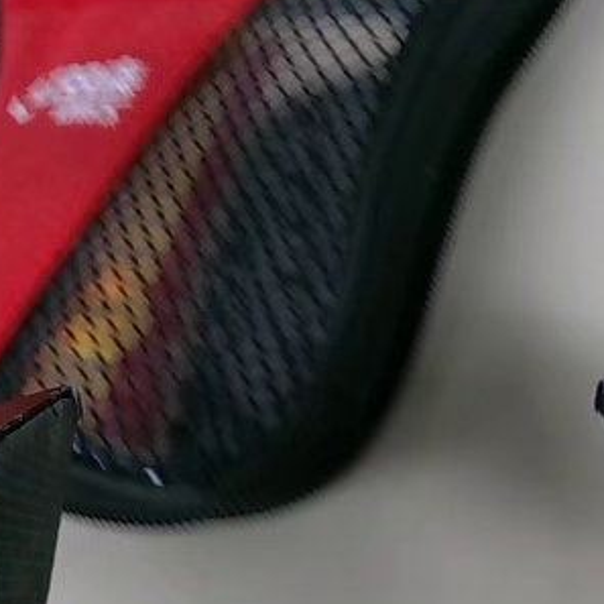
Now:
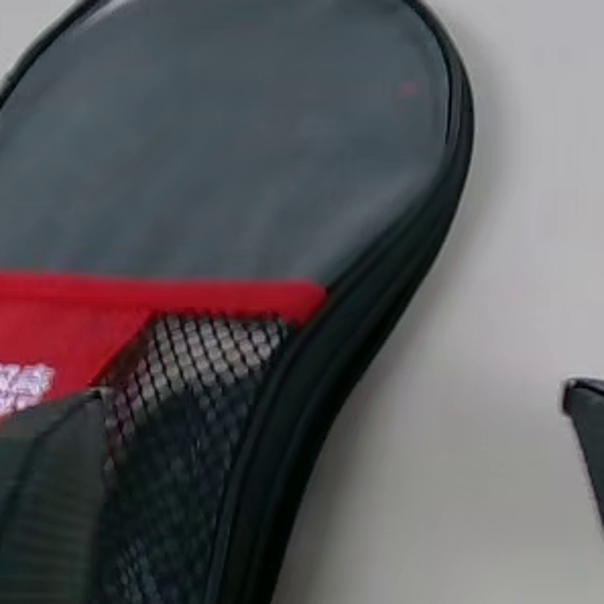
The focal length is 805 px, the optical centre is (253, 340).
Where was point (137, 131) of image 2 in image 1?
out of view
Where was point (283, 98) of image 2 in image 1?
out of view
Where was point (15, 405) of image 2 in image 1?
[104, 108]
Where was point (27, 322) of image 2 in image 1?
[111, 17]
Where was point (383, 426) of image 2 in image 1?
[564, 107]
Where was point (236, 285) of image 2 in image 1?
out of view
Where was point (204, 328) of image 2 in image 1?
out of view
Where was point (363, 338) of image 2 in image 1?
out of view
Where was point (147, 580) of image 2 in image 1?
[278, 290]
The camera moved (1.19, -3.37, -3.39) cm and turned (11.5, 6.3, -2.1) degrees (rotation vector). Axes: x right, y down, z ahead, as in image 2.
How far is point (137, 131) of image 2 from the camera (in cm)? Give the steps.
In image 1: out of view, so can't triangulate
Estimated depth ≈ 27.3 cm
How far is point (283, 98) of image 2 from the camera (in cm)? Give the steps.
In image 1: out of view, so can't triangulate
Estimated depth ≈ 26.7 cm
